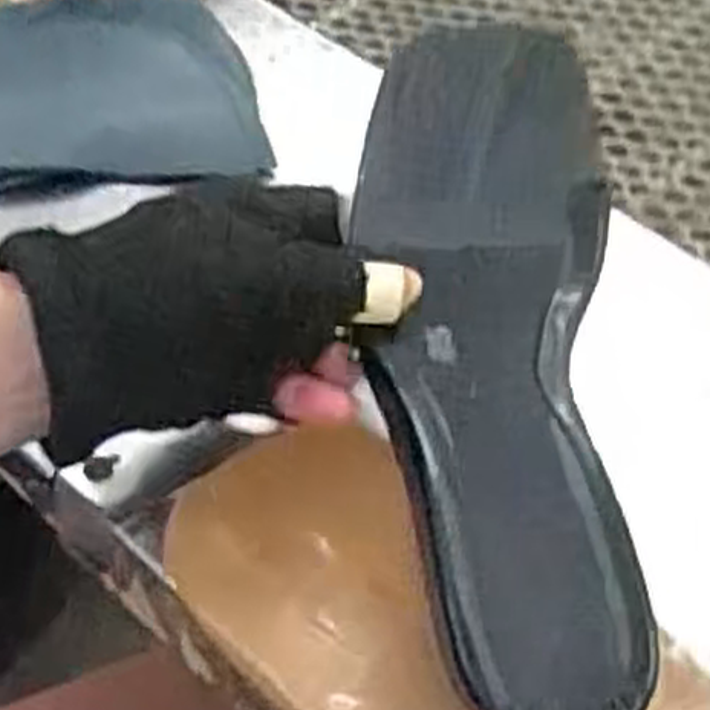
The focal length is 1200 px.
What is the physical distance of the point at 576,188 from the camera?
0.391m

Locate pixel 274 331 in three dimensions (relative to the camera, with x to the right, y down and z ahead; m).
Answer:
(-0.024, -0.007, 0.359)

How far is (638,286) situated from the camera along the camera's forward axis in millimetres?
453

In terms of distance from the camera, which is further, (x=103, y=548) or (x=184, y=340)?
(x=103, y=548)

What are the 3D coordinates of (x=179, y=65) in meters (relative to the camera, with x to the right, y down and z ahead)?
(-0.076, -0.125, 0.532)

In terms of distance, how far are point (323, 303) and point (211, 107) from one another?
0.641ft

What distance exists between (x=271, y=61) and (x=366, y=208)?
18.8cm

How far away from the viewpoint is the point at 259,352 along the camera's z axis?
0.365 meters

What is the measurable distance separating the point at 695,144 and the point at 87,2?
0.276 meters

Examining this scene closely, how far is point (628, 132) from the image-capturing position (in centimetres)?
55.2

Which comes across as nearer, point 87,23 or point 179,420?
point 179,420

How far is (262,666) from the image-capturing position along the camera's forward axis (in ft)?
1.152

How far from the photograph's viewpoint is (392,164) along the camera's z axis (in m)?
0.400

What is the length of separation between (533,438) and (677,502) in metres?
0.076

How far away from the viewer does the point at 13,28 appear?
540 mm

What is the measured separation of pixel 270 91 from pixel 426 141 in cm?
17.7

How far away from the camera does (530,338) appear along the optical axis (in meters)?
0.366

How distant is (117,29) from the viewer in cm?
53.3

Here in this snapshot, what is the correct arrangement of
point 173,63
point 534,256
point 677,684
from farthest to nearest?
1. point 173,63
2. point 534,256
3. point 677,684

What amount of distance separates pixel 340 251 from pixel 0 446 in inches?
4.62

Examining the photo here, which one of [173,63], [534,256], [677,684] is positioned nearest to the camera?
[677,684]

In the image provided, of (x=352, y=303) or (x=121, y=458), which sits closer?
(x=352, y=303)

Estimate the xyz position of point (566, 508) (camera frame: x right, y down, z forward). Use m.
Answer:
(0.057, 0.042, 0.321)
